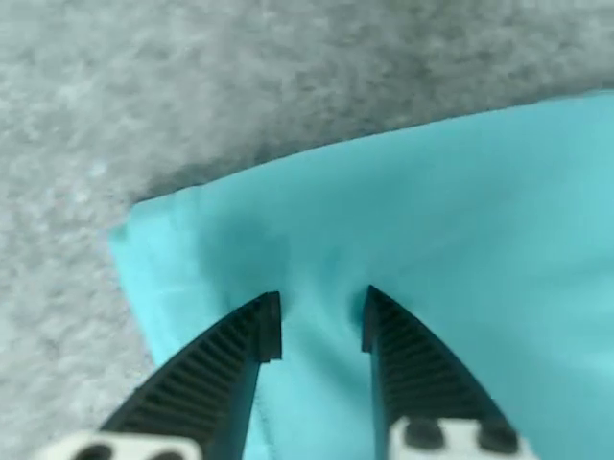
From the camera, how far is point x=391, y=215? A rough figure will do. Tell me briefly.
Answer: Maybe 12 cm.
I'd like to know the distance between point x=391, y=215 and point x=194, y=375. A rough figure will do. Tell me briefly.
Answer: Looks like 6 cm.
Now determine: point x=571, y=84 or point x=267, y=402, which is farther from the camera? Tell me briefly.
Answer: point x=267, y=402
Is point x=406, y=151 set back farther from the camera than point x=292, y=418?
Answer: No.
Does point x=194, y=375 lie beyond 20 cm of the camera?
Answer: No.
Point x=292, y=418 from point x=571, y=84, distance? A rough figure will do. Tell me briefly.
Answer: Straight line: 12 cm.
